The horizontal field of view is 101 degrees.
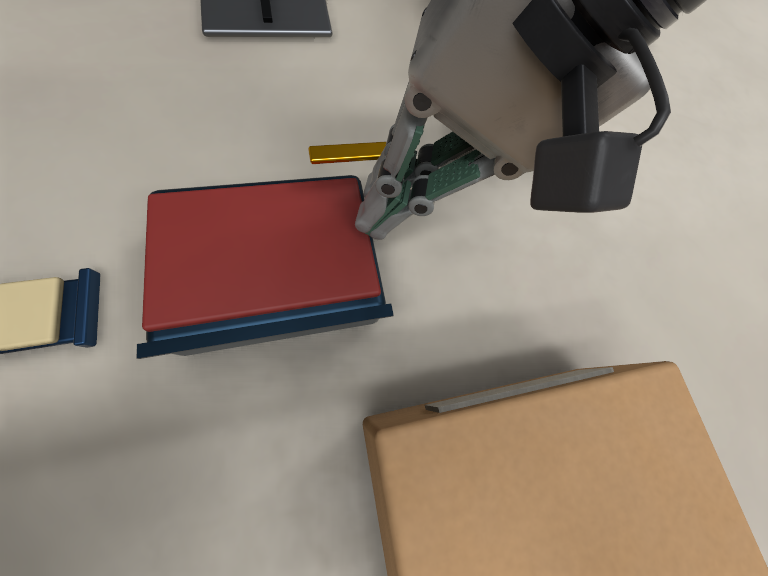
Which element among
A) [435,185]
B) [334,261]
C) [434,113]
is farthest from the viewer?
[334,261]

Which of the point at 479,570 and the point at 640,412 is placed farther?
the point at 640,412

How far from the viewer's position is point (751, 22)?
0.510m

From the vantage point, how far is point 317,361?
257 mm

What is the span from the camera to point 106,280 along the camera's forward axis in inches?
9.98

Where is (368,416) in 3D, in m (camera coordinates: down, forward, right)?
(0.099, 0.243, -0.012)

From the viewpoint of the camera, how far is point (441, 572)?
149 millimetres

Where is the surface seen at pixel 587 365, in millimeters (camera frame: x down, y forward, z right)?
(71, 289, 186)

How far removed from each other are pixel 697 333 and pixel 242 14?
0.586m

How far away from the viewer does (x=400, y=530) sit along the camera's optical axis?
152 millimetres

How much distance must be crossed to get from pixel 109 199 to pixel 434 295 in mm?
296

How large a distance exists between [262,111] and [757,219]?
580 millimetres

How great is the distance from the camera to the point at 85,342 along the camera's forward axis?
228 millimetres

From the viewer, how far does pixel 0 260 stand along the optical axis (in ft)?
0.810

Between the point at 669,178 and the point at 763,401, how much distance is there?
251mm

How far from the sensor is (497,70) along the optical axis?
12.1 cm

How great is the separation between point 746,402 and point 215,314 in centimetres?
47.0

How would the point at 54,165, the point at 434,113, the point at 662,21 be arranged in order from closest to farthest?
1. the point at 662,21
2. the point at 434,113
3. the point at 54,165

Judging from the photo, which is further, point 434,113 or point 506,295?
point 506,295

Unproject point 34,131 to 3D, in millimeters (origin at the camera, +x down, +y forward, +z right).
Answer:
(-140, 283, -313)

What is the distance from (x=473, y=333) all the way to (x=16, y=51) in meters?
0.512

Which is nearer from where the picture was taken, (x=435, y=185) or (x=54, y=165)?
(x=435, y=185)

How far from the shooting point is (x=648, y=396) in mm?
191
